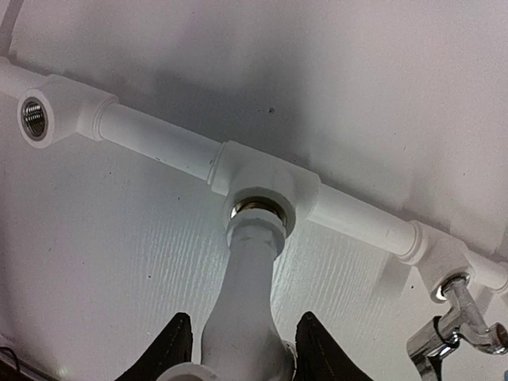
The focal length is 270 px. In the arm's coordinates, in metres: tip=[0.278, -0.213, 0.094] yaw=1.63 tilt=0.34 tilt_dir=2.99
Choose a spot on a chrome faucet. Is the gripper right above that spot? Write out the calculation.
Chrome faucet: pixel (438, 339)
Spot straight below the gripper: (248, 322)
Error right in the image ≈ 0.119 m
Error up in the image ≈ -0.048 m
Image right, in the arm's axes = (cos(yaw), sin(yaw)) = (cos(1.63), sin(1.63)) = (-0.059, 0.998)
Image up, in the arm's axes = (-sin(yaw), cos(yaw)) = (-0.998, -0.059)
Move = error right * image right + error up * image up = 0.119 * (-0.059, 0.998) + (-0.048) * (-0.998, -0.059) = (0.041, 0.122) m
Goal = tip + move = (0.278, -0.213) + (0.041, 0.122) = (0.319, -0.091) m
Distance to move = sqrt(0.041^2 + 0.122^2) = 0.129 m
Lined up (within 0.02 m)? 0.129 >= 0.02, so no
